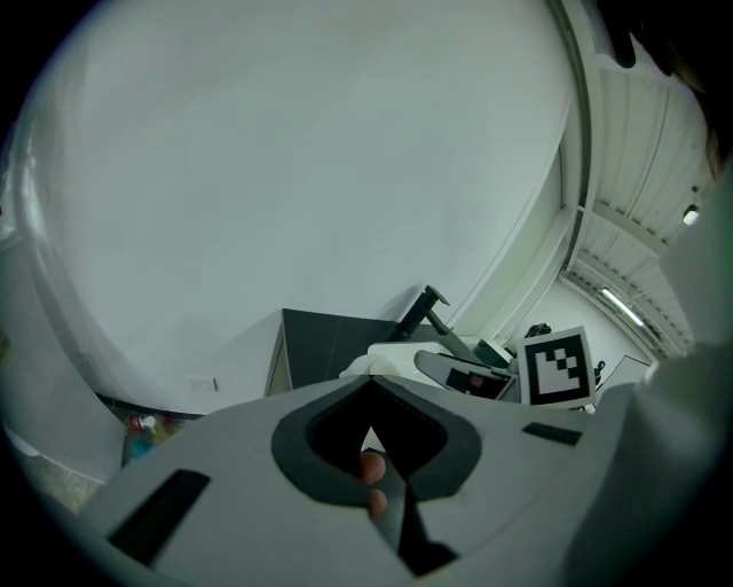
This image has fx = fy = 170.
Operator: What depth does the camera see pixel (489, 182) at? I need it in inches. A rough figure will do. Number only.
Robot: 16
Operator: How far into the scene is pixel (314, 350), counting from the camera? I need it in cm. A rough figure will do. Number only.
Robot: 32
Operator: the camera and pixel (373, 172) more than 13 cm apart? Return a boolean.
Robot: true
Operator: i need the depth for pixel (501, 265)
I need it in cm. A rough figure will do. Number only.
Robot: 109
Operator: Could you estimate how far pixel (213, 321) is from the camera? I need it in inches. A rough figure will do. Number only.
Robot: 12
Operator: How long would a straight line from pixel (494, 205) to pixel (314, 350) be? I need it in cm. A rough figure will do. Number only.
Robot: 71
